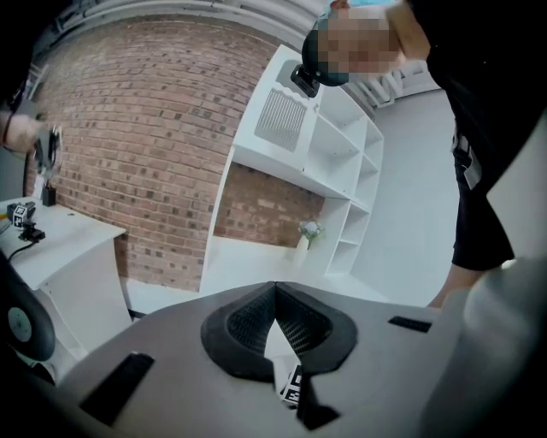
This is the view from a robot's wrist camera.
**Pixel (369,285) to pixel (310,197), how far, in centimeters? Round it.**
78

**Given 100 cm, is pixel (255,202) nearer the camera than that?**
yes

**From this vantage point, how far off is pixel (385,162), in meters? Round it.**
0.79

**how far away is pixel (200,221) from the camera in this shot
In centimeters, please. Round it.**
70

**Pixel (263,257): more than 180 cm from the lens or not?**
no

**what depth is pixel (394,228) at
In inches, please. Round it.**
27

